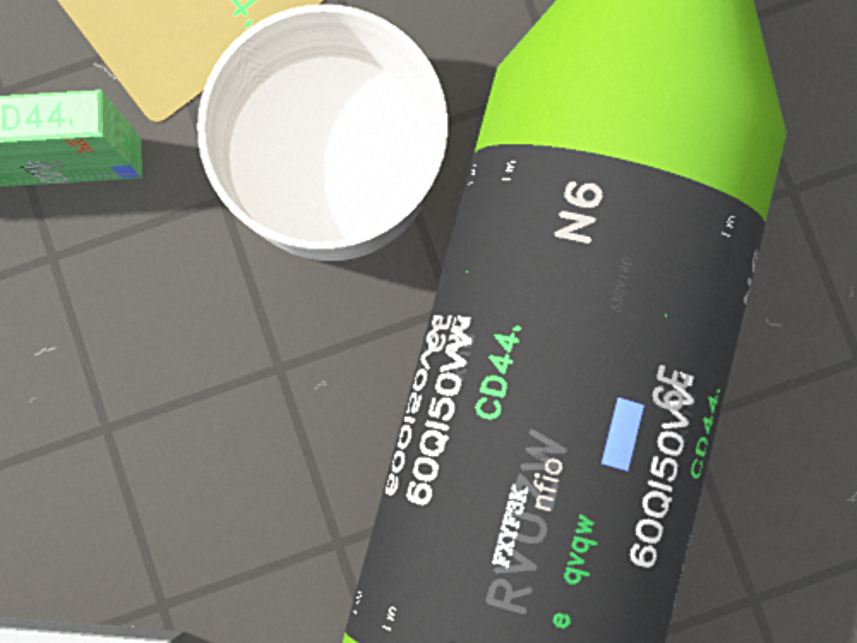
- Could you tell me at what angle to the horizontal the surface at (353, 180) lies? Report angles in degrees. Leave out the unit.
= 0
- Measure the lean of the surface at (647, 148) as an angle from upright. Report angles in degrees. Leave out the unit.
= 89
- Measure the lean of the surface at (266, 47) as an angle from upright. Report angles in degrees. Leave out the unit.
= 3
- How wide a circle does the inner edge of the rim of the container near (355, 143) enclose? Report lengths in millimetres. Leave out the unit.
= 52
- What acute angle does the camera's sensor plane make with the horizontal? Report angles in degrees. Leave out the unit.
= 6
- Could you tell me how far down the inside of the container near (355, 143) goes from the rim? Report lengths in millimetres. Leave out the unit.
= 31
